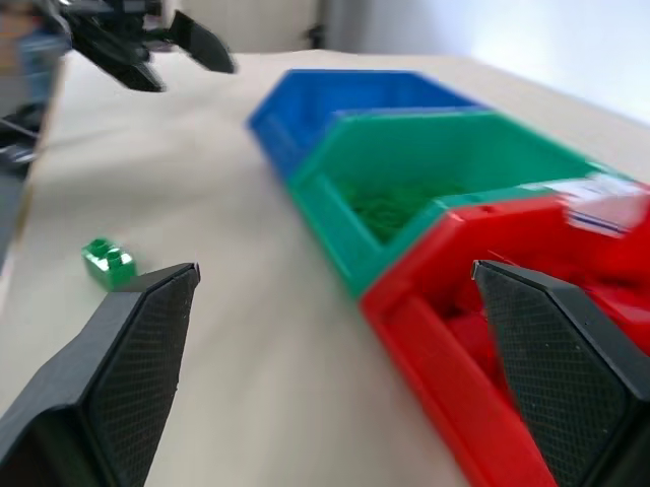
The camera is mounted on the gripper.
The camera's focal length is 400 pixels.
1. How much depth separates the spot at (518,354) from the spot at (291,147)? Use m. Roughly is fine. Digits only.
0.22
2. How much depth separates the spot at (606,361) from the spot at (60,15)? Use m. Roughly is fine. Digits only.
0.21
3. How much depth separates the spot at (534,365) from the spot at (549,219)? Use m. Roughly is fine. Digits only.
0.13
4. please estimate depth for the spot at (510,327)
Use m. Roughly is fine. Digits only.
0.09
